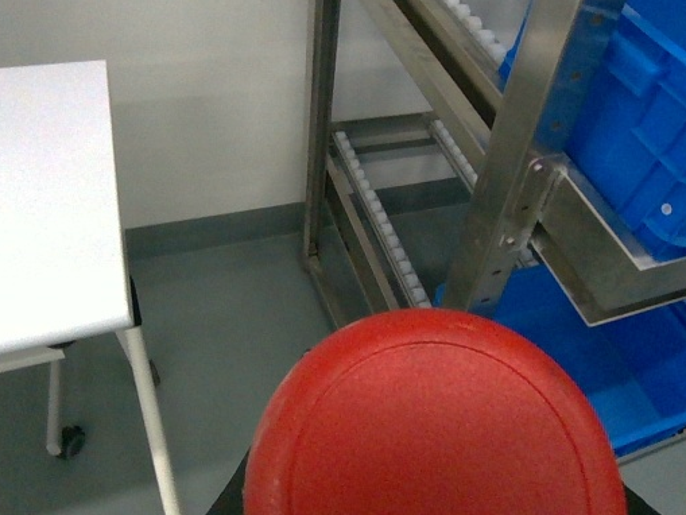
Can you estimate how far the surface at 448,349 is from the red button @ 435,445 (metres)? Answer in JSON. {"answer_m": 0.012}
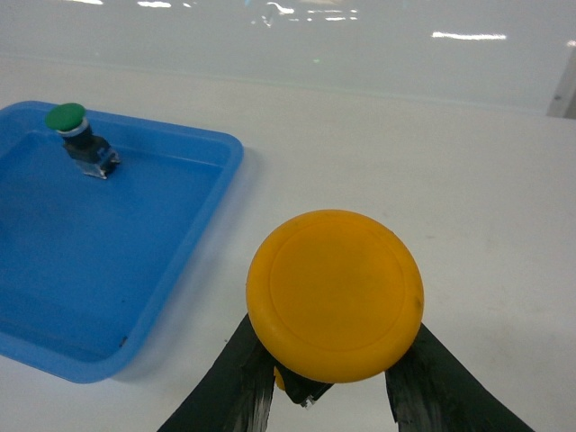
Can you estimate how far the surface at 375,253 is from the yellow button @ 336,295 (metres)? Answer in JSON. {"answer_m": 0.013}
